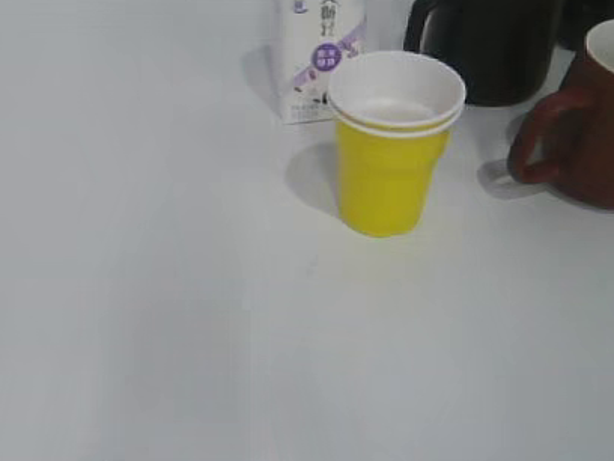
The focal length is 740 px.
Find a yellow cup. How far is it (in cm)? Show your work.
Location: (398, 101)
Opposite edges: (392, 51), (410, 229)
Apparent size = sqrt((410 - 392)^2 + (229 - 51)^2) = 179 px
True size: about 9.9 cm
Depth = focal length * true size / apparent size = 740 * 9.9 / 179 = 40.9 cm
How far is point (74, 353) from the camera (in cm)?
37.6
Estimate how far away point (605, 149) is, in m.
0.420
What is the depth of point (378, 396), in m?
0.355
